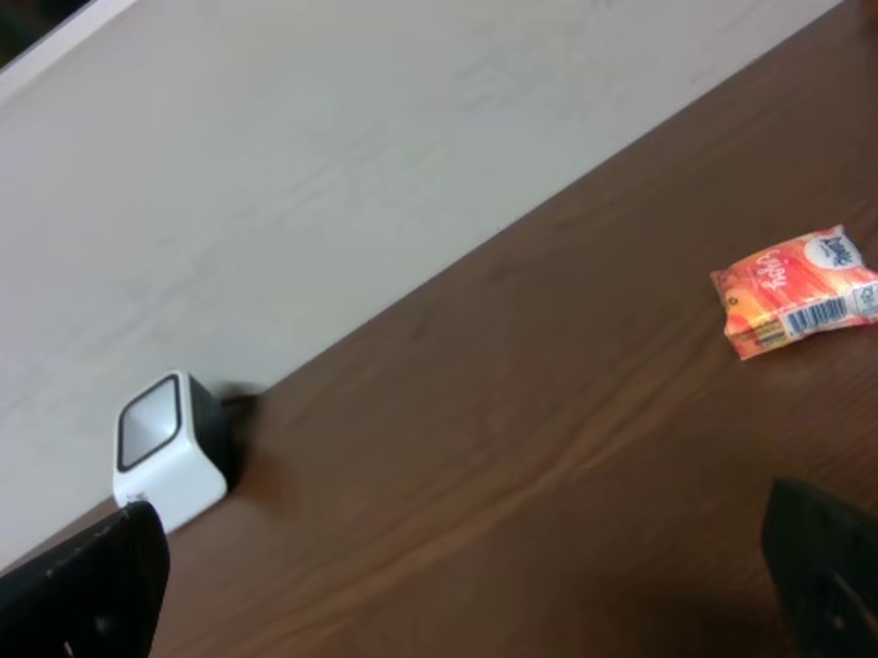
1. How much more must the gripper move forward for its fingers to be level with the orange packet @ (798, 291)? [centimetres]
20.2 cm
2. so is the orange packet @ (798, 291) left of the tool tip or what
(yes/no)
No
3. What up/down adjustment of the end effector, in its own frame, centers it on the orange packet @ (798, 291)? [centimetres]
3.4 cm down
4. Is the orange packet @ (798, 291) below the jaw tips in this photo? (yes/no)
No
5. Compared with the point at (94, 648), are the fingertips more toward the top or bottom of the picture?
Top
